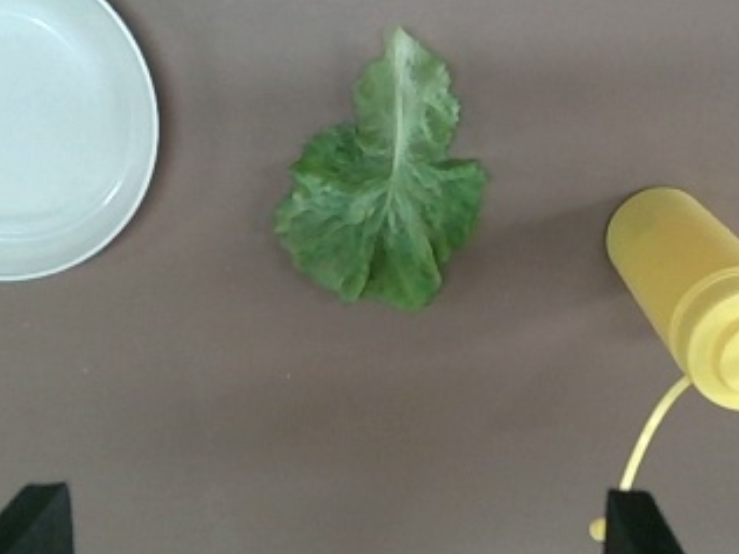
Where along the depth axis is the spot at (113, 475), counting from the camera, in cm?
I'd say 63.0 cm.
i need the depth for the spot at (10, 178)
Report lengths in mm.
548 mm.
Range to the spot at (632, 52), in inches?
Estimated at 20.4 in.
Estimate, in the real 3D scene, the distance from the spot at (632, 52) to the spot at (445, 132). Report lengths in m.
roughly 0.121 m
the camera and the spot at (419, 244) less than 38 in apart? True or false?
true
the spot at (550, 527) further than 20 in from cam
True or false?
true
